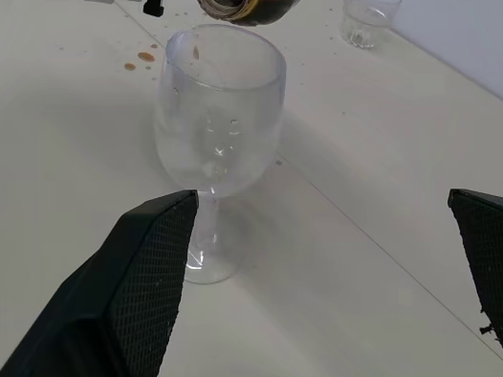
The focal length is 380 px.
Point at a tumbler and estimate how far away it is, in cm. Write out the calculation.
Pixel: (370, 12)
Opposite edges: (344, 8), (391, 21)
Size in the image = √((391 - 344)² + (21 - 8)²) = 49 px
Actual size ≈ 7.6 cm
Distance = focal length × actual size / size in the image = 380 × 7.6 / 49 = 58.9 cm
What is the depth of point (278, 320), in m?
0.281
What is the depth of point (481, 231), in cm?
8.8
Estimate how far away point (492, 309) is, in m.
0.084
